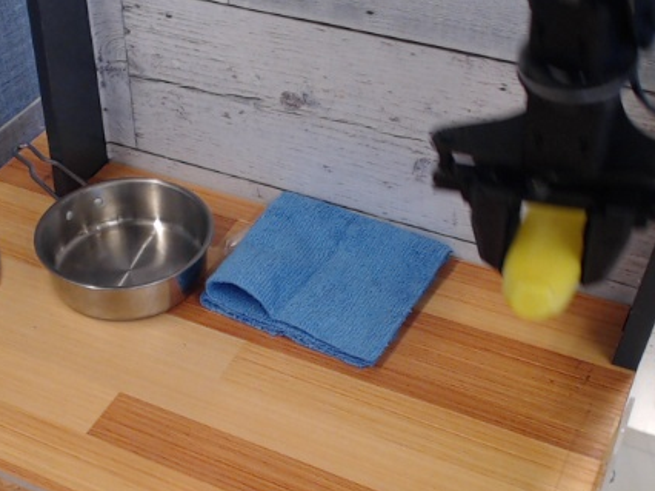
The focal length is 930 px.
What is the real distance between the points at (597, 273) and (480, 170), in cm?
6.7
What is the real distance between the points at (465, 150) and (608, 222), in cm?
6.2
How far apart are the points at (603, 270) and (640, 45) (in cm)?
11.0
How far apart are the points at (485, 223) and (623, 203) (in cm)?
5.5
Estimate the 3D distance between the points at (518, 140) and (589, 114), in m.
0.041
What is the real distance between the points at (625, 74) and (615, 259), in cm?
8.8
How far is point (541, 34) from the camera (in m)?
0.316
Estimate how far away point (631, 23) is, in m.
0.293
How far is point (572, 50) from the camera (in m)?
0.310
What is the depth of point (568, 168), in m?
0.354
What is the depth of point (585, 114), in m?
0.331
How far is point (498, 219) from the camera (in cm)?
38.6
